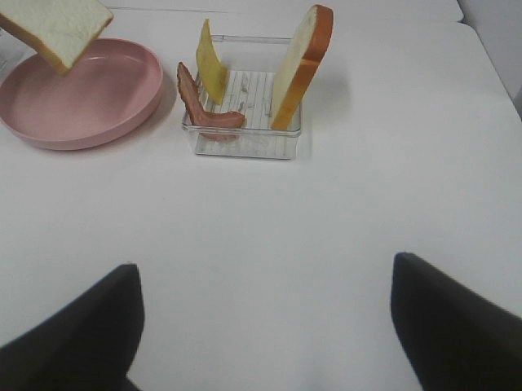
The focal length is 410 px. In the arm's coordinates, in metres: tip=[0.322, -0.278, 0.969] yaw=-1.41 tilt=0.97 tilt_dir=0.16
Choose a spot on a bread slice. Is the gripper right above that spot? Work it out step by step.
Bread slice: at (59, 28)
Spot straight below the gripper: below the image
Offset right in the image ≈ -0.206 m
Offset up in the image ≈ 0.337 m
Image right, in the arm's axes = (cos(yaw), sin(yaw)) = (cos(-1.41), sin(-1.41)) = (0.160, -0.987)
Image up, in the arm's axes = (-sin(yaw), cos(yaw)) = (0.987, 0.160)
Move = offset right × image right + offset up × image up = -0.206 × (0.160, -0.987) + 0.337 × (0.987, 0.160) = (0.300, 0.257) m
New position = tip + move = (0.322, -0.278) + (0.300, 0.257) = (0.622, -0.021) m
Distance to move = √(0.300² + 0.257²) = 0.395 m
Lined up (within 0.02 m)? 0.395 ≥ 0.02, so no
